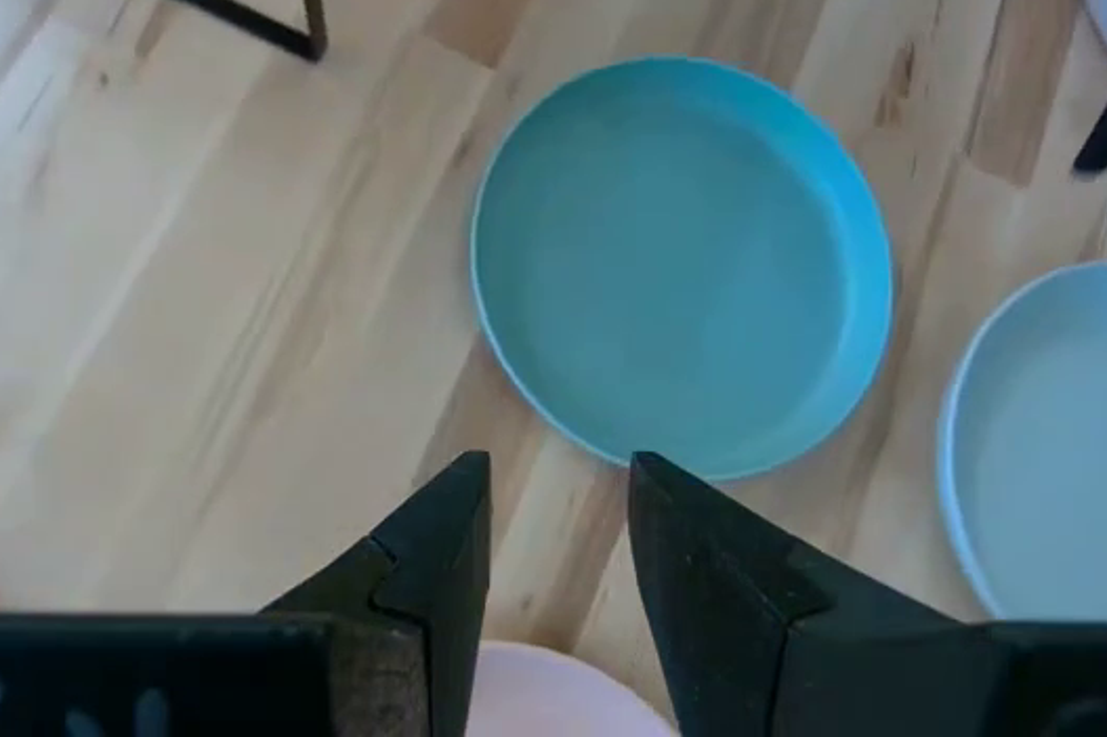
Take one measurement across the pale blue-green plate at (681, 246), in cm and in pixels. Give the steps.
Real span ≈ 18.7 cm
Edge pixels: (474, 228), (891, 302)
Span in the image = √((891 − 474)² + (302 − 228)²) = 424 px
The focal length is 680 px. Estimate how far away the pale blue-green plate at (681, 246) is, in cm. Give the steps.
Depth = focal length × real span / span in the image = 680 × 18.7 / 424 = 30.0 cm
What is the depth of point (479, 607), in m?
0.092
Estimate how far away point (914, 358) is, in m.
0.319
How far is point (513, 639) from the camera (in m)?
0.272
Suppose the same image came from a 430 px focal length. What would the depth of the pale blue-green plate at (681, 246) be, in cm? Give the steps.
Depth = focal length × real span / span in the image = 430 × 18.7 / 424 = 19.0 cm
